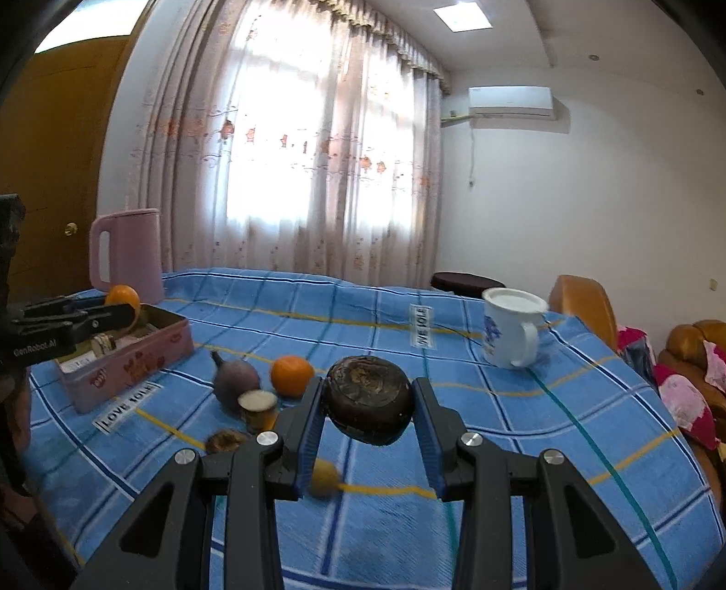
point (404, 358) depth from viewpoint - 375 mm
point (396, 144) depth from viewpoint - 1971 mm
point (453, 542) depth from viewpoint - 115 mm
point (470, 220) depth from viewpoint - 2429 mm
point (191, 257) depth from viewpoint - 1084 mm
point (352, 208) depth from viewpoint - 1761 mm
